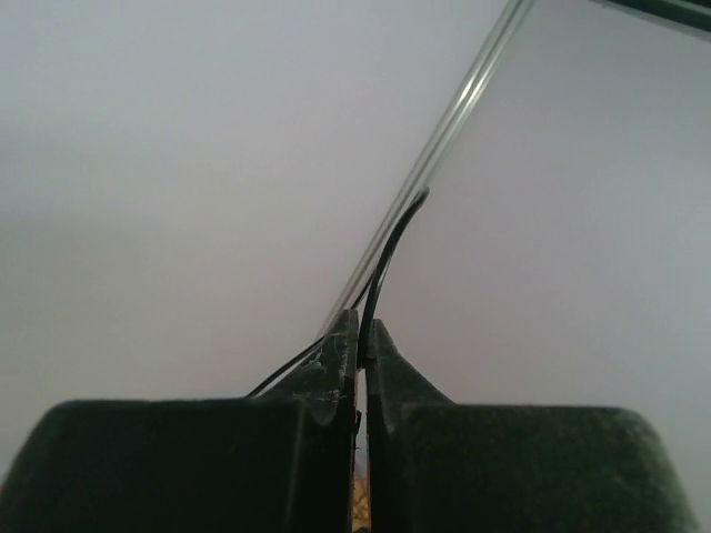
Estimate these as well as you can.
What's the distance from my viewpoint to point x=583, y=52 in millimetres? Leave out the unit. 711
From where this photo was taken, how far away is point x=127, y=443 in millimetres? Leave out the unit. 32
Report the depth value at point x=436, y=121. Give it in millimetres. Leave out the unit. 824
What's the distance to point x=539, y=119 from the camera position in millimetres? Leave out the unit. 751
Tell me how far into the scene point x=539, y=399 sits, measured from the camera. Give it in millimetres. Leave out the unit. 750
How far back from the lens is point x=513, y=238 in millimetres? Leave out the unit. 776
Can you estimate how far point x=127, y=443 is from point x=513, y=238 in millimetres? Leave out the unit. 801
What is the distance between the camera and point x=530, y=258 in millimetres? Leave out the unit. 759
